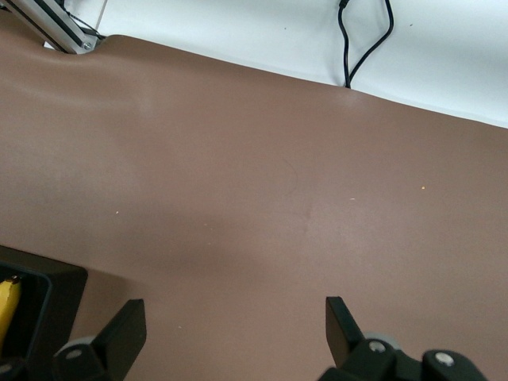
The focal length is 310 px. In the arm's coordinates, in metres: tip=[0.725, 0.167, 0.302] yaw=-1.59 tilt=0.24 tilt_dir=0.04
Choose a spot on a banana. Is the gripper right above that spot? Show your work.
Banana: pixel (13, 298)
Going straight down, the gripper lands at: (250, 255)
Offset right in the image ≈ -0.342 m
Offset up in the image ≈ -0.054 m
Image right, in the arm's axes = (cos(yaw), sin(yaw)) = (cos(-1.59), sin(-1.59)) = (-0.019, -1.000)
Image up, in the arm's axes = (-sin(yaw), cos(yaw)) = (1.000, -0.019)
Move = offset right × image right + offset up × image up = -0.342 × (-0.019, -1.000) + (-0.054) × (1.000, -0.019) = (-0.048, 0.343) m
Goal = tip + move = (0.725, 0.167) + (-0.048, 0.343) = (0.677, 0.510) m
Distance to move = √((-0.048)² + 0.343²) = 0.346 m
Lined up (within 0.02 m)? 0.346 ≥ 0.02, so no
